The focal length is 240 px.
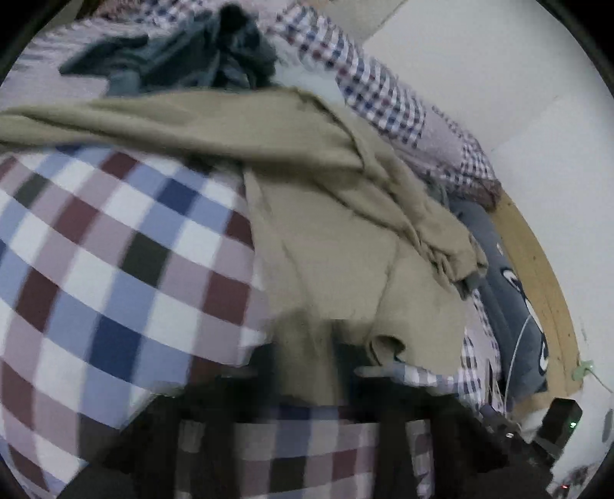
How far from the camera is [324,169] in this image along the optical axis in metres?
0.235

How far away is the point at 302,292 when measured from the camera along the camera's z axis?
160 mm

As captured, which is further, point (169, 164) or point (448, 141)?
point (448, 141)

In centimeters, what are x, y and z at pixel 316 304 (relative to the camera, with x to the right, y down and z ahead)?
(1.0, 2.7, 16.5)

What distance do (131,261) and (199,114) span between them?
5.99 inches

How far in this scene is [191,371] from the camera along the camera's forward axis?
9.8 cm

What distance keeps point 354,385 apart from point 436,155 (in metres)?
0.968

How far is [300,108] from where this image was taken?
23.1 centimetres

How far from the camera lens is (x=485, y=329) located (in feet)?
1.853

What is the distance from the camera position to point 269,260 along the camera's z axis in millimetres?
156

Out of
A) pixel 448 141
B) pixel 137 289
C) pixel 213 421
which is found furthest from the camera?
pixel 448 141

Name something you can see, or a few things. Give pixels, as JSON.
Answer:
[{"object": "dark blue garment", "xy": [192, 58]}]

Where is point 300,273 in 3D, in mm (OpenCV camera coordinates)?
(-1, 6, 172)

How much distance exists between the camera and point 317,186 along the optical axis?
10.02 inches

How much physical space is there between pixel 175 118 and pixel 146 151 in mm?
47

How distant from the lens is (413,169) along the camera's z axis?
0.818m

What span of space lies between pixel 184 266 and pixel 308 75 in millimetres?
444

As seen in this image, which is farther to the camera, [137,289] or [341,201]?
[341,201]
